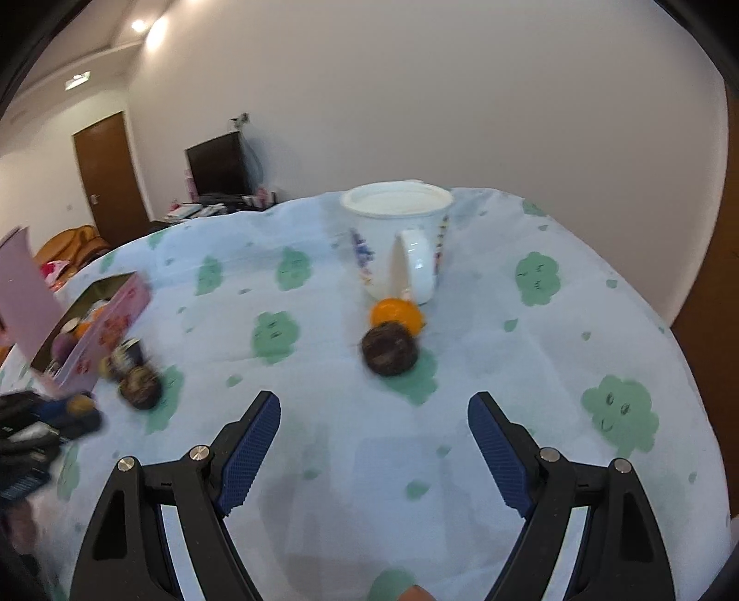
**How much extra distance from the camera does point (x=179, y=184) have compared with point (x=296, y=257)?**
184.8cm

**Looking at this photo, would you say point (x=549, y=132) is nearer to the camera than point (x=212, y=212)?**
Yes

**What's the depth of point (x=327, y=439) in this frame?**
17.0cm

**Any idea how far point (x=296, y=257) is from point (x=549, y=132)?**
105.8cm

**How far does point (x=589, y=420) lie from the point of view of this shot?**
14.3cm

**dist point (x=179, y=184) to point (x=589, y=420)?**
329.9cm

